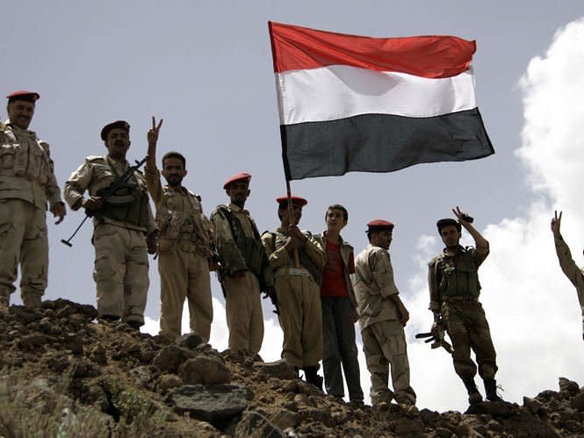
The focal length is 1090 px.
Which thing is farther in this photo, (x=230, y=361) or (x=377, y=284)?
(x=377, y=284)

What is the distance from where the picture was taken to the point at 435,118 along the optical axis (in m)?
12.3

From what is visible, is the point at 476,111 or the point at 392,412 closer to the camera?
the point at 392,412

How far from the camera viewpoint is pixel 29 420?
6615 mm

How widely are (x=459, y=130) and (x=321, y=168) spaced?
166 cm

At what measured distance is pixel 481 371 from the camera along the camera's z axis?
11.9 metres

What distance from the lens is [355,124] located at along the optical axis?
39.6ft

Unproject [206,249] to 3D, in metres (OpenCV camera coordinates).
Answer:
(-0.87, 0.31, 11.07)

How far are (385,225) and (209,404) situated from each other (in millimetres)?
4435

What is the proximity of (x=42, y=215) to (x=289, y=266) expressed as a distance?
8.62ft

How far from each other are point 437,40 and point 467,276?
280 cm

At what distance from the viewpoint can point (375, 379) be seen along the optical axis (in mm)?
11579

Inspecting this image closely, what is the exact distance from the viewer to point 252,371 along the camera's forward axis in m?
9.63

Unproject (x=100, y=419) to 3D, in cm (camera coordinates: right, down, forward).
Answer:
(-120, 126, 683)

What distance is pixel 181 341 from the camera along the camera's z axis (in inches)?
369

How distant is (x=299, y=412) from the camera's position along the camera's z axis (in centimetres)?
879

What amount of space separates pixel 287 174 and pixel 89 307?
259cm

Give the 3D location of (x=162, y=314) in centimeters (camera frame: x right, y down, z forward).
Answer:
(-128, 95, 1078)

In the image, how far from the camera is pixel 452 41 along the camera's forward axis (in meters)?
12.7

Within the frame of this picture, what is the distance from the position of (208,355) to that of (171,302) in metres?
1.75
